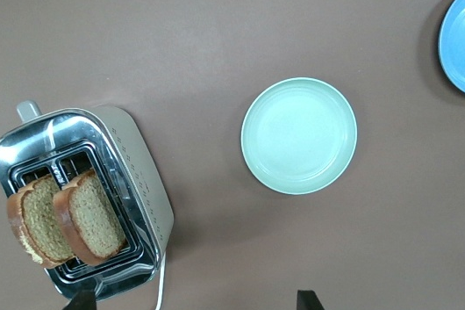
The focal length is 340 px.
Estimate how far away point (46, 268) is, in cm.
44.1
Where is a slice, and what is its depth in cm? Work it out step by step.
Location: (90, 227)
Opposite edges: (70, 183), (106, 259)
Apparent size = sqrt((106 - 70)**2 + (259 - 183)**2) = 84 px
Physical size ~ 10.1 cm
Distance = focal length * physical size / apparent size = 340 * 10.1 / 84 = 40.9 cm
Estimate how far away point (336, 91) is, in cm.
56.3
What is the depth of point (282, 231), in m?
0.632
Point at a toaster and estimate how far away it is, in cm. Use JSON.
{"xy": [63, 143], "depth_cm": 40.7}
